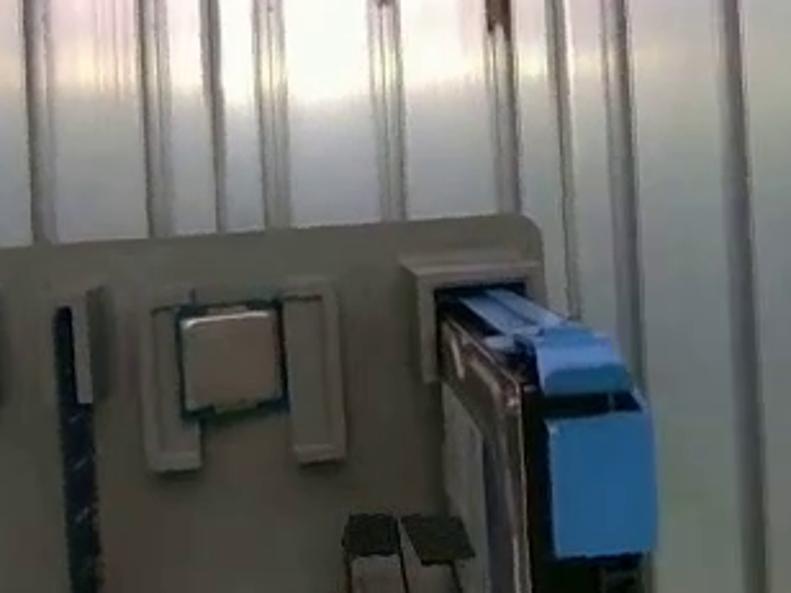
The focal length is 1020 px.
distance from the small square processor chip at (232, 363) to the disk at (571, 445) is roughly 16.2 cm
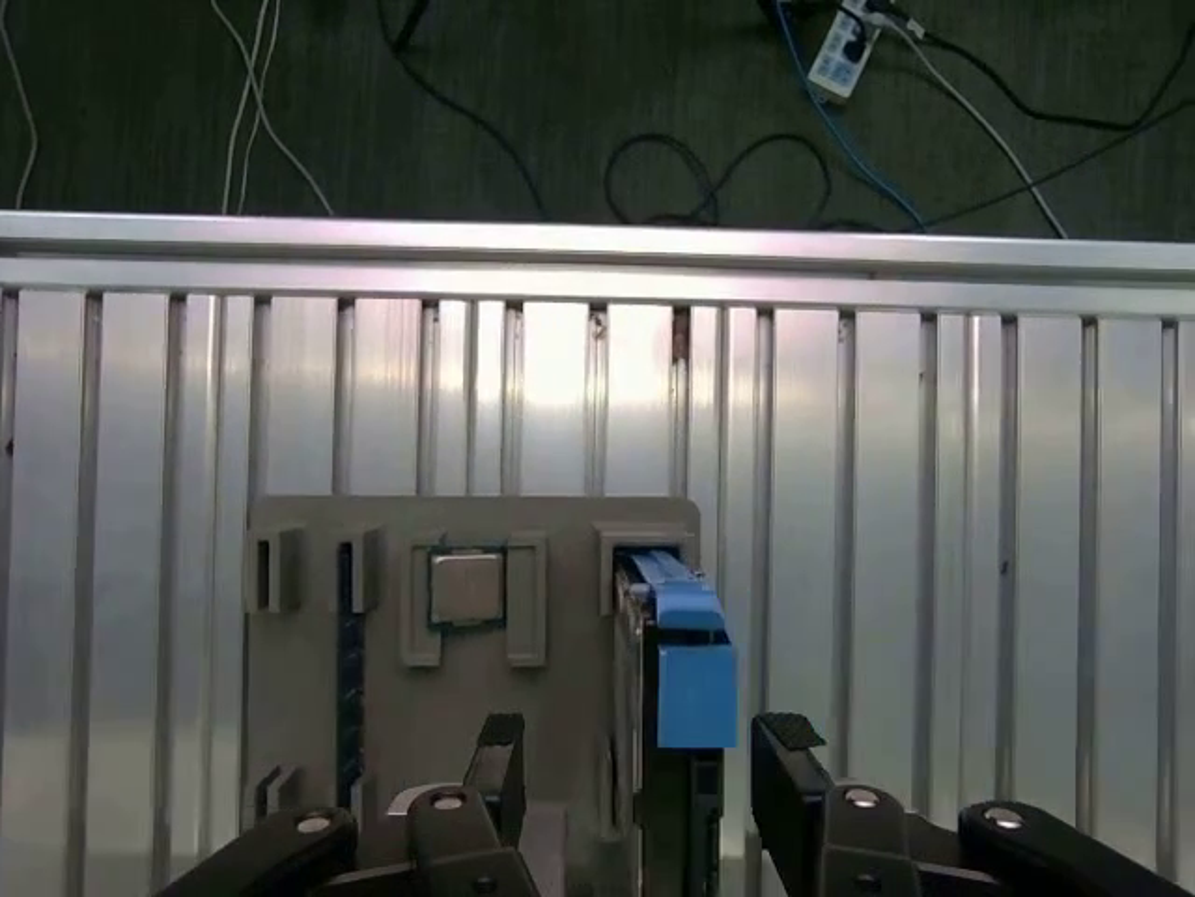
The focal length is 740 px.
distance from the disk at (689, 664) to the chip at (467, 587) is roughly 16.2 cm
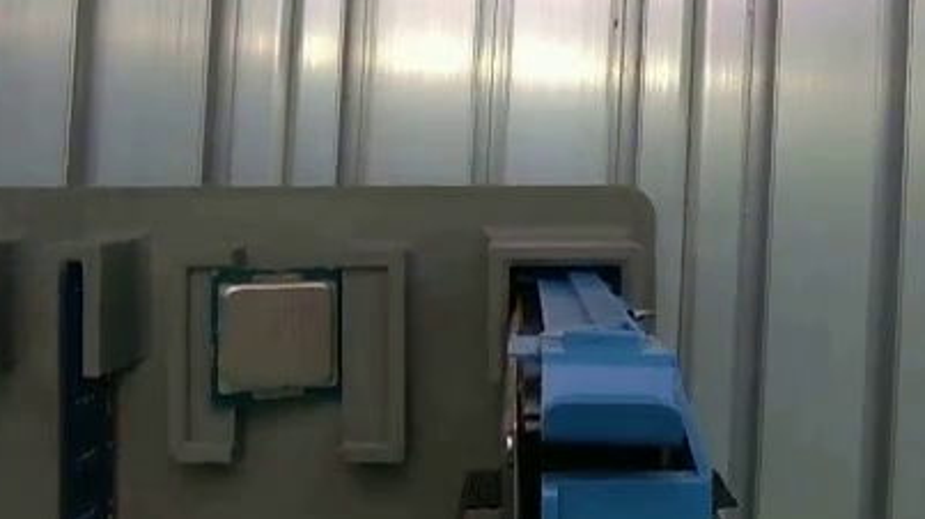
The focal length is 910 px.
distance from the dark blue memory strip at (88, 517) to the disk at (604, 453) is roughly 19.4 cm
